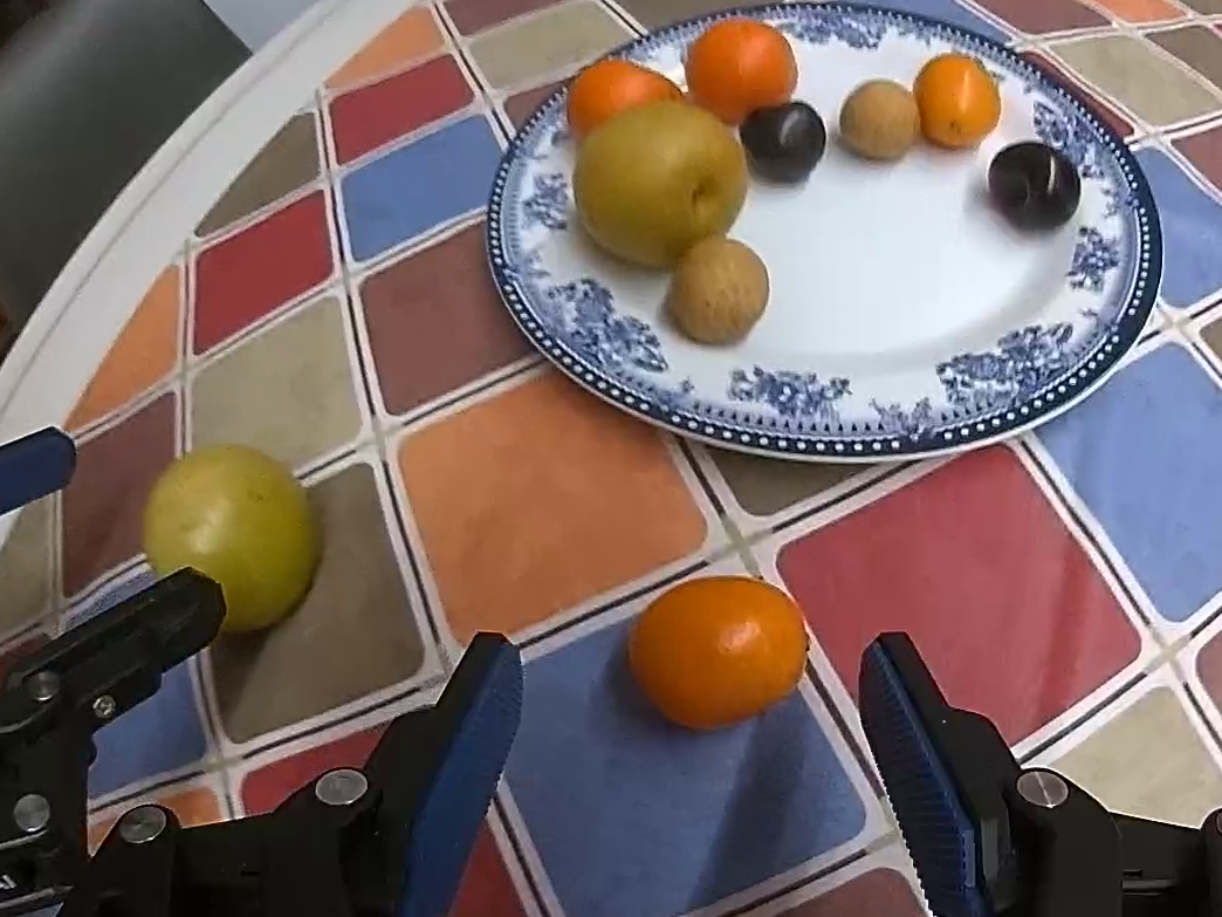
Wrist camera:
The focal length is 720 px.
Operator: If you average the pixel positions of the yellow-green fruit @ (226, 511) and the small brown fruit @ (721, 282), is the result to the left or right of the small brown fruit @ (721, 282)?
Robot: left
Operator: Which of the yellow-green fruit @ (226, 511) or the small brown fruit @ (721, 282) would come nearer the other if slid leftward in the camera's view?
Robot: the small brown fruit
